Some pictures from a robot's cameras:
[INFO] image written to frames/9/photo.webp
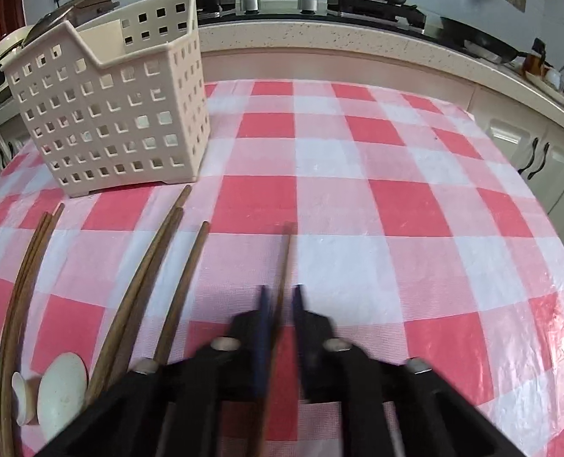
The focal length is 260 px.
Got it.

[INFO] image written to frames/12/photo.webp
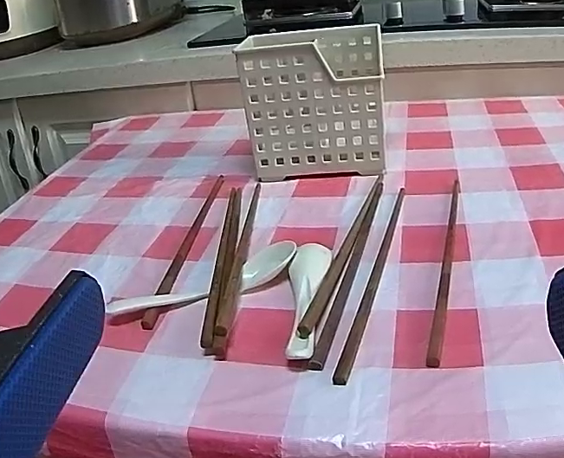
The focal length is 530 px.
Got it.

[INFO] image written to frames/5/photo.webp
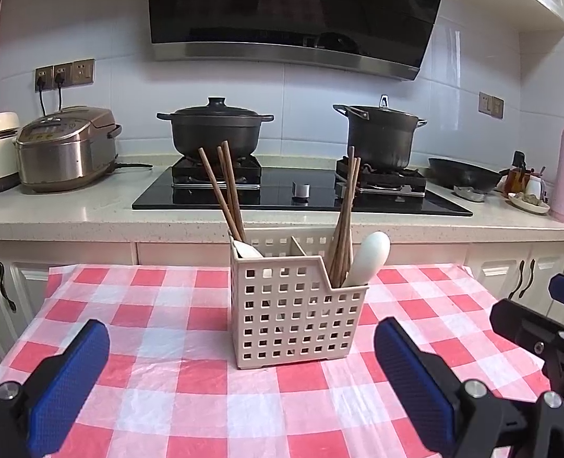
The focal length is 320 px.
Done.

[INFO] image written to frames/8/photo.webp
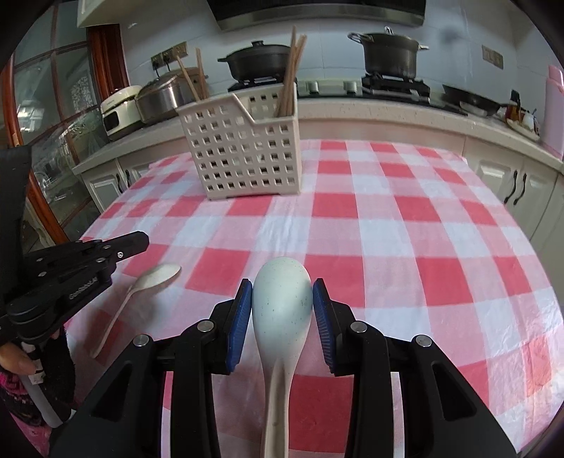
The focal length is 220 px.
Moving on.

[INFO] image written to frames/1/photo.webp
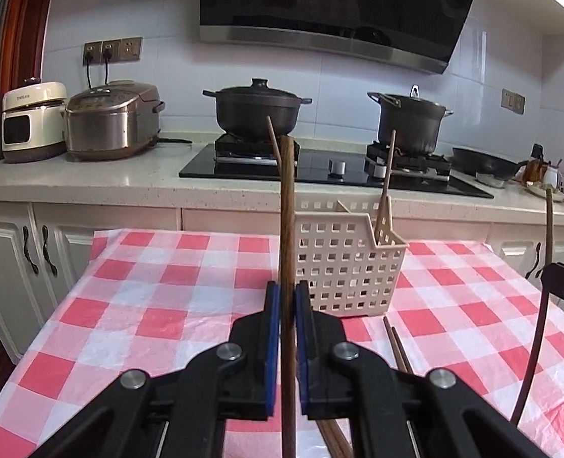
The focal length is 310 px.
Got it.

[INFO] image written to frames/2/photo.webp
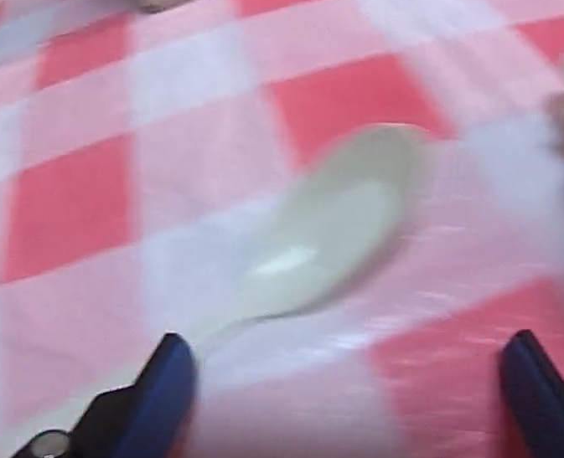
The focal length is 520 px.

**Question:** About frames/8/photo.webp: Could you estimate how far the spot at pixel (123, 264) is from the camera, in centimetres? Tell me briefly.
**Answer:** Maybe 23.5 cm.

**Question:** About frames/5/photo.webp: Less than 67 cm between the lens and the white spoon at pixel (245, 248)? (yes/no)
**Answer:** yes

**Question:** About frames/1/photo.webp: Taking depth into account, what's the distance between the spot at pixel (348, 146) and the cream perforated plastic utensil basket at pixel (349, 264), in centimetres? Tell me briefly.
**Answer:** 85.7 cm or so.

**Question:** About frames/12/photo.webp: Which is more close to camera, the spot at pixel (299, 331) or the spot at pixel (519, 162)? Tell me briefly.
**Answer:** The closer one is the spot at pixel (299, 331).

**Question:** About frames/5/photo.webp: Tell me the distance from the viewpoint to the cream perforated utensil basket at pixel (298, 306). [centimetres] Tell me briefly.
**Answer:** 33.3 cm or so.

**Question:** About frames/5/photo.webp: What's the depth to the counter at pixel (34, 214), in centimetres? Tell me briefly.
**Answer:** 52.3 cm, roughly.

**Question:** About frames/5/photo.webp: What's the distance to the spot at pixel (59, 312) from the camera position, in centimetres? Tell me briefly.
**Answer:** It's roughly 39.8 cm from the lens.

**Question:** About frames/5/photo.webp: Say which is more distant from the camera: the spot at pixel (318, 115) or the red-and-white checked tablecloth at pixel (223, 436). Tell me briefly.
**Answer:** It would be the spot at pixel (318, 115).

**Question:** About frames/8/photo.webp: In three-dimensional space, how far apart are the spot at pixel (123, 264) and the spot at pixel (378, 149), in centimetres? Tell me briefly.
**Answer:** About 50.3 cm.

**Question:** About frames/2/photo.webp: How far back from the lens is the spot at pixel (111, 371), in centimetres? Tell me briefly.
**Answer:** Somewhere near 13.9 cm.

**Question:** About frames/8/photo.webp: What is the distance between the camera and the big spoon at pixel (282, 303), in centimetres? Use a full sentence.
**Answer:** The camera is 11.1 cm from the big spoon at pixel (282, 303).

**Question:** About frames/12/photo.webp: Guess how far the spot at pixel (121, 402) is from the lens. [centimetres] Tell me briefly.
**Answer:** Somewhere near 32.6 cm.

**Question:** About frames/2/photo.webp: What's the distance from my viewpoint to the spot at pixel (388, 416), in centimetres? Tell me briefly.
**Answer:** Roughly 11.8 cm.

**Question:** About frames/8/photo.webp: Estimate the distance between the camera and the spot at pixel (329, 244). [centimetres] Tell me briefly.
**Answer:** It's roughly 22.1 cm from the lens.

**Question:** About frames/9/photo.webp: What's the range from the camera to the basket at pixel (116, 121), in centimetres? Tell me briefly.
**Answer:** I'd say 14.2 cm.

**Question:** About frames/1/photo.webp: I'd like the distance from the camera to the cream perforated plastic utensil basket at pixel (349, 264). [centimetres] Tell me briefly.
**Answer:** It's 35.4 cm away.

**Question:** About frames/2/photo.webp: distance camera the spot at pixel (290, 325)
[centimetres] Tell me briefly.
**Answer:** Estimated at 13.8 cm.

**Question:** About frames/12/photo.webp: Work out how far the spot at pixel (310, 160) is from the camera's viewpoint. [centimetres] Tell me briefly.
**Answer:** 56.6 cm from the camera.

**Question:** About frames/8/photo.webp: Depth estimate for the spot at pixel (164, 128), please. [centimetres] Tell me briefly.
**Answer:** Somewhere near 49.9 cm.

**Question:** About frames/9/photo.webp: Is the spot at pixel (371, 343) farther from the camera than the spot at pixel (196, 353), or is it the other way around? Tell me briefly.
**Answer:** Looks like the spot at pixel (371, 343).

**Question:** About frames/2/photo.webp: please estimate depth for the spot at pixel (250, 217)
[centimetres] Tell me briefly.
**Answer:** Maybe 16.3 cm.

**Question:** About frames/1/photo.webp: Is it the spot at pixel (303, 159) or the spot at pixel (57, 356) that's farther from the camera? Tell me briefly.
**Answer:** The spot at pixel (303, 159), it's more distant.

